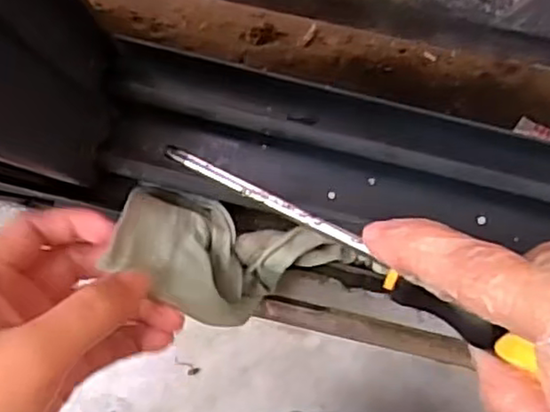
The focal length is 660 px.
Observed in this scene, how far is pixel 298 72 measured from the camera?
0.334m

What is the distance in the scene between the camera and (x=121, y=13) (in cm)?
34.0

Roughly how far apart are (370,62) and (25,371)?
0.218 metres

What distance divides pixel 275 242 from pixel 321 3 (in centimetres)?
10.0

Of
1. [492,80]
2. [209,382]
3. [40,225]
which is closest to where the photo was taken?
[40,225]

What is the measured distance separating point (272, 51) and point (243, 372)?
0.241m

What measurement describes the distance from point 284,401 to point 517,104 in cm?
26.1

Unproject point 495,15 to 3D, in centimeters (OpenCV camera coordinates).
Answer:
(8.5, -7.4, 27.1)

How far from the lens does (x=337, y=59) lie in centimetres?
33.7

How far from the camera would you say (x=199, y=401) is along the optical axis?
0.472 metres

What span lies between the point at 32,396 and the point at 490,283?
15.3 centimetres

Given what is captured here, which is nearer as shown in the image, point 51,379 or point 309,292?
point 51,379

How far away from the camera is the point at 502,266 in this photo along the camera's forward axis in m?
0.190

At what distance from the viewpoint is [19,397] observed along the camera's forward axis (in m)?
0.215

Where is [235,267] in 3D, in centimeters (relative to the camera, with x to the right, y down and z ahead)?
(-1.8, 2.8, 29.1)

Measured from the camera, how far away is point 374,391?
1.549 ft

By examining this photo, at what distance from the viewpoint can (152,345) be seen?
0.875ft

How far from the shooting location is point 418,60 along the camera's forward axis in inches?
13.26

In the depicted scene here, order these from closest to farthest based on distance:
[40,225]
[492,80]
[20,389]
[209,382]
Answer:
[20,389]
[40,225]
[492,80]
[209,382]

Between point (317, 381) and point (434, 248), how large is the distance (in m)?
0.295

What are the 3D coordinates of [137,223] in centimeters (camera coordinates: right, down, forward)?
(-5.7, 0.7, 27.0)

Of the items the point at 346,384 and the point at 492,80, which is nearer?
the point at 492,80
